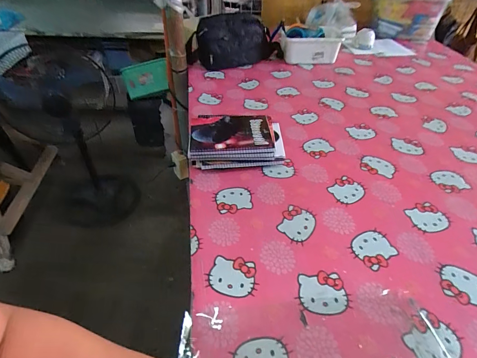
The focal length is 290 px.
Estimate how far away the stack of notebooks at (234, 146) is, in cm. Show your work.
Edge pixels: (188, 146), (283, 142)
Physical span ~ 24.2 cm
Span in the image = sqrt((283 - 188)**2 + (146 - 142)**2) = 95 px
Distance from the camera = focal length * physical span / span in the image = 290 * 24.2 / 95 = 73.9 cm
